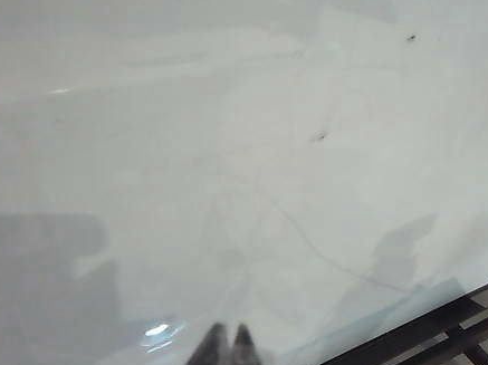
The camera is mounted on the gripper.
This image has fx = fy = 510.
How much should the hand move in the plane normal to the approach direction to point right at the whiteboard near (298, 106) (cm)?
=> 2.1 right and 8.7 down
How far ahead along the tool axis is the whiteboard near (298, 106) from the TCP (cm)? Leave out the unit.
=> 29.2
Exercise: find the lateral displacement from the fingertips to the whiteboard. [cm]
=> 2.1 right
